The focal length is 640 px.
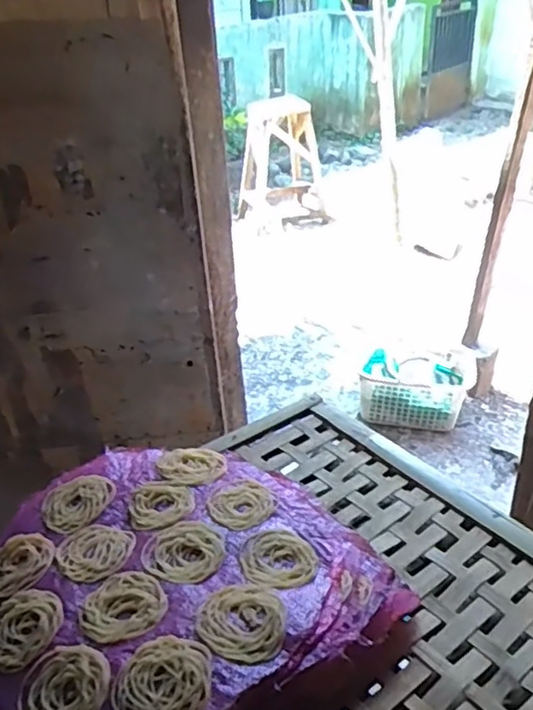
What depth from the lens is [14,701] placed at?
494mm

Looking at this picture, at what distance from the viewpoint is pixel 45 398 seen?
142.3 centimetres

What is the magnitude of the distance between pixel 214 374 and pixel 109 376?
0.772ft

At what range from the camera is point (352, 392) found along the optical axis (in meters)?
2.516

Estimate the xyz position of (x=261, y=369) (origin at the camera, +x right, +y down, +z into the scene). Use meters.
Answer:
(-0.022, 0.060, 2.701)

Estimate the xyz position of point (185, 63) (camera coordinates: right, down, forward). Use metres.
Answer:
(-0.142, -0.507, 1.140)

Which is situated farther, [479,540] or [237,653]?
[479,540]

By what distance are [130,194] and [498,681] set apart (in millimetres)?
999

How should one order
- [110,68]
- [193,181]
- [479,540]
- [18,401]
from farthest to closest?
[18,401]
[193,181]
[110,68]
[479,540]

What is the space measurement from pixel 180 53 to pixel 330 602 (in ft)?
3.103

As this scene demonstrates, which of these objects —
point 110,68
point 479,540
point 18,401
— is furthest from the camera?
point 18,401

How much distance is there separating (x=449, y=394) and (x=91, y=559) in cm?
181.1

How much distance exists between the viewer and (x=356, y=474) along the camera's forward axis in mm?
763

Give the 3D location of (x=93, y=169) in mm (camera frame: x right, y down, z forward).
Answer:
(-317, -338, 1184)

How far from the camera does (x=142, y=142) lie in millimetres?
1177

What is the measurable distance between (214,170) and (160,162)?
13.3cm

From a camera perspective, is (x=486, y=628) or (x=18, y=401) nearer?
(x=486, y=628)

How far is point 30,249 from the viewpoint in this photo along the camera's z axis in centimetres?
123.3

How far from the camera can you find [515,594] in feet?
1.968

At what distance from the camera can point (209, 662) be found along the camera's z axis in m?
0.487

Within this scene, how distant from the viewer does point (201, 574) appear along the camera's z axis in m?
0.580

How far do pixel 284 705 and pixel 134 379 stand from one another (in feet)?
3.356

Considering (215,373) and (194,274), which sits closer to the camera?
(194,274)
